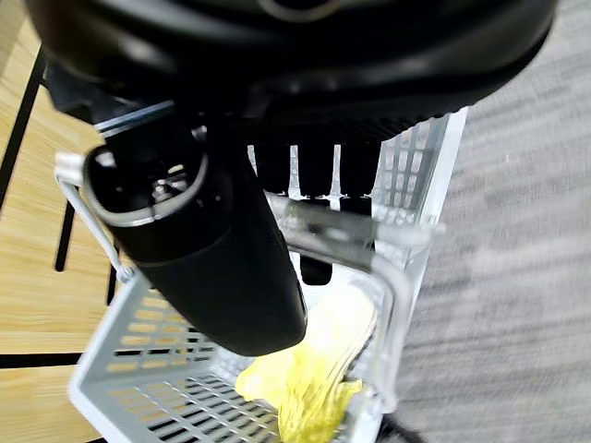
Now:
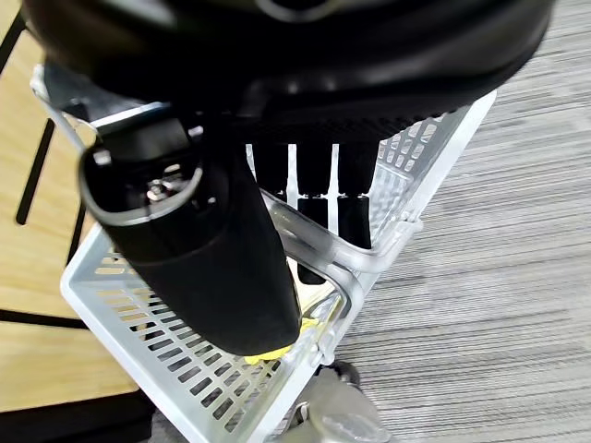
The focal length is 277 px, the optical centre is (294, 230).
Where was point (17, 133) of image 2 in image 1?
[46, 185]
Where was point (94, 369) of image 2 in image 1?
hidden
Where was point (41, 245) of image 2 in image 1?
[80, 288]
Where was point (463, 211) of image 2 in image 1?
[508, 201]
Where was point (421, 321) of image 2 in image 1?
[473, 328]
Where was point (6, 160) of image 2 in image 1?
[38, 212]
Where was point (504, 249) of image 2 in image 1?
[562, 239]
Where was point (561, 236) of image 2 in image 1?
out of view
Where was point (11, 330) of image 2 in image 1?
[61, 376]
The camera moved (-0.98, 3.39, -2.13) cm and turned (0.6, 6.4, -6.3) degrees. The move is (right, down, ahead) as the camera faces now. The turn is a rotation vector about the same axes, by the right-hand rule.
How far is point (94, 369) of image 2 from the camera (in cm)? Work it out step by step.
In image 1: hidden, so can't triangulate
Estimated depth ≈ 46.5 cm
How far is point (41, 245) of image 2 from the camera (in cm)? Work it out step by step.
In image 1: (80, 288)
Lens distortion: small
With the camera's turn undone = (80, 288) rotated by (-0.6, -6.4, 6.3) degrees = (19, 269)
Disparity in y = 269 − 245 = 24 px
Pixels from centre = 269 − 230 = 39 px
Depth = (focal length × move down − pixels from centre × move ahead) ÷ disparity = (277 × 3.39 − 39 × (-2.13)) ÷ 24 = (939.03 − (-83.07)) ÷ 24 = 1022.1 ÷ 24 = 42.6 cm
